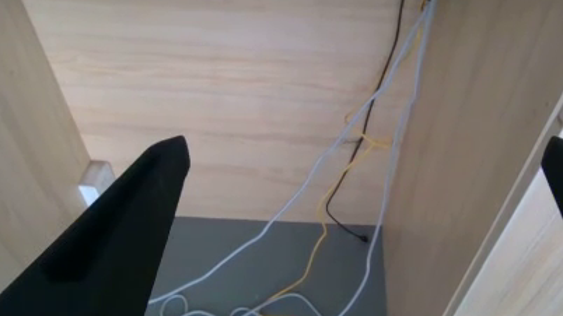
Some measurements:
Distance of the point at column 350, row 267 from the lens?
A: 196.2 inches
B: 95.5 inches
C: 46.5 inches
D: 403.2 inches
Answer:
C: 46.5 inches
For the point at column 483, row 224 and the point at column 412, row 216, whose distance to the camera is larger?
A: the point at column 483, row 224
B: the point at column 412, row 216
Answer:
B: the point at column 412, row 216
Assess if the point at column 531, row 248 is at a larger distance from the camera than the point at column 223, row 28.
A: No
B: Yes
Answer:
A: No
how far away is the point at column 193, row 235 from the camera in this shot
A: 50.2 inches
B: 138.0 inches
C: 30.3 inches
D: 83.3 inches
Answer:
A: 50.2 inches
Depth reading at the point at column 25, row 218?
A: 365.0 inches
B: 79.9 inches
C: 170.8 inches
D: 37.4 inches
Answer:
D: 37.4 inches
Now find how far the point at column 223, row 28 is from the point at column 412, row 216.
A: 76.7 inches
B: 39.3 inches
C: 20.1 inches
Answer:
C: 20.1 inches
